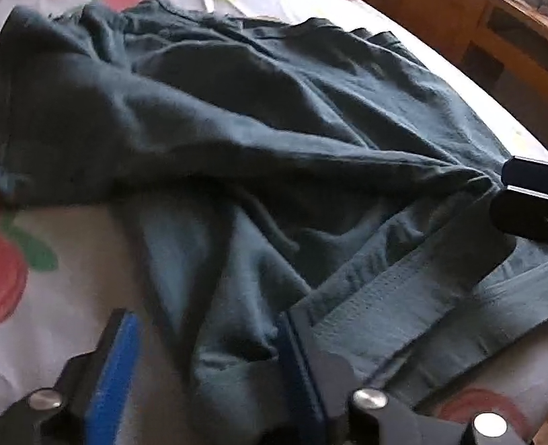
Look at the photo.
Not the pixel distance, the real one: how far is point (276, 368) from point (434, 150) in cm? Round it. Just the number.
16
Which of these two is further from the camera: point (276, 368), point (434, 150)?
point (434, 150)
What distance is point (95, 278) from the camera at in cm? Round it. Just the number.
14
What distance separates point (25, 173) from the camera in cm? Round it. Just the number.
15
Where along the depth axis is point (150, 327), counting from the camera in cm? Round it. Just the number.
13
